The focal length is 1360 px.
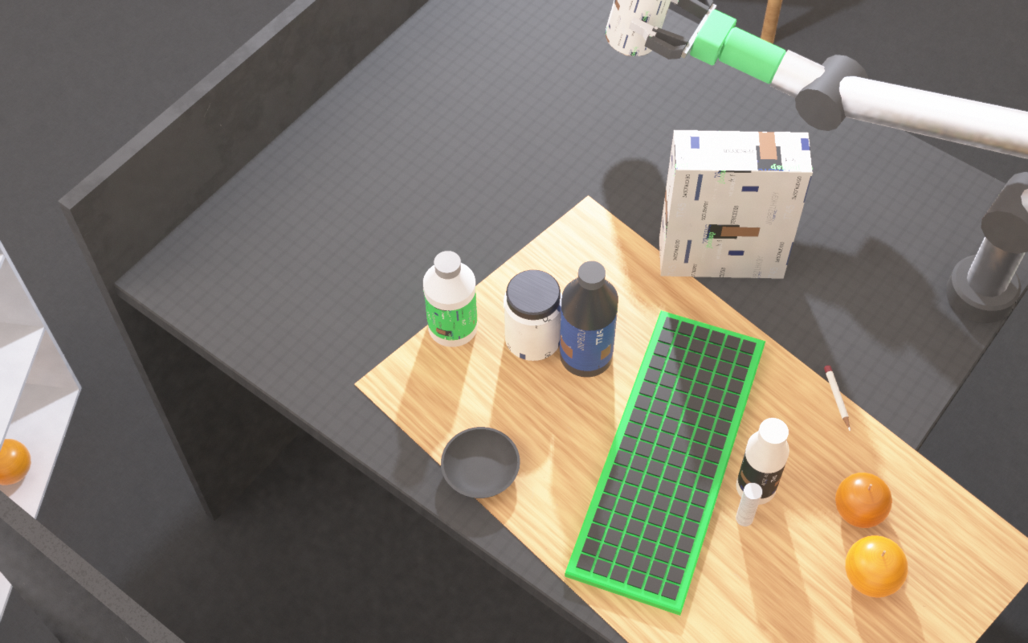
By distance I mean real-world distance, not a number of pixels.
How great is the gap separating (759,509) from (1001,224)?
1.355ft

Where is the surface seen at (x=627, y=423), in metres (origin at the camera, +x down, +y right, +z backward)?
(0.116, 0.130, -1.557)

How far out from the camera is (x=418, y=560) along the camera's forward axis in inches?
87.36

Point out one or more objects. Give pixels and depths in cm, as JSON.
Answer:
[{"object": "keyboard", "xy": [666, 463], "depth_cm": 152.9}, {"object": "bottle", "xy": [450, 301], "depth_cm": 155.1}]

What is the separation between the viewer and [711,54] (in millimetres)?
1635

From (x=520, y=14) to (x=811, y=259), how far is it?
22.01 inches

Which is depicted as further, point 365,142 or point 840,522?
point 365,142

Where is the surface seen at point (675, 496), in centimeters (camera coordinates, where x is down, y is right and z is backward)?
(19.3, 17.8, -150.4)

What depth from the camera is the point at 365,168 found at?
5.848 ft

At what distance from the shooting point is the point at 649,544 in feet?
4.83

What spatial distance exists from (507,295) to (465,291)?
0.159 ft

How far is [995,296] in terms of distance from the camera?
162.2 centimetres

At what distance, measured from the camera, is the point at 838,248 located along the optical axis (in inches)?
67.14

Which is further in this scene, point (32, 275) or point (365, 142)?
point (32, 275)

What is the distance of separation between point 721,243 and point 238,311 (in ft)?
1.94

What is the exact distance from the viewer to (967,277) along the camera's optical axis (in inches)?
64.40

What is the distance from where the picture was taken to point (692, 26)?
191.5cm
